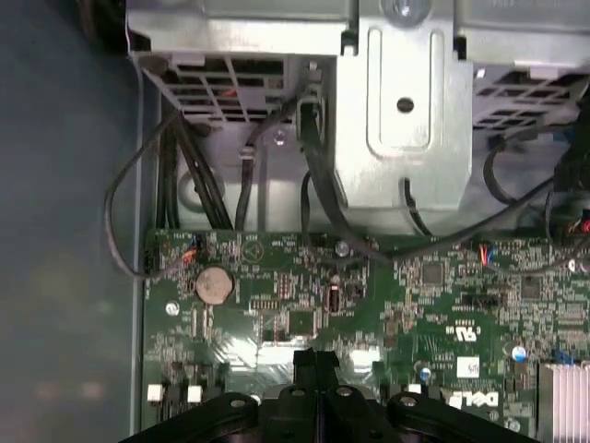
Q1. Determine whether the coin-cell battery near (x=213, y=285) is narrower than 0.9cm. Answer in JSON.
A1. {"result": false}

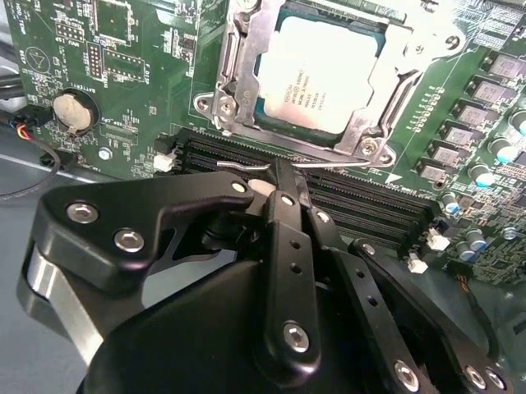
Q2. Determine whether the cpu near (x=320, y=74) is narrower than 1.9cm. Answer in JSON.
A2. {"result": false}

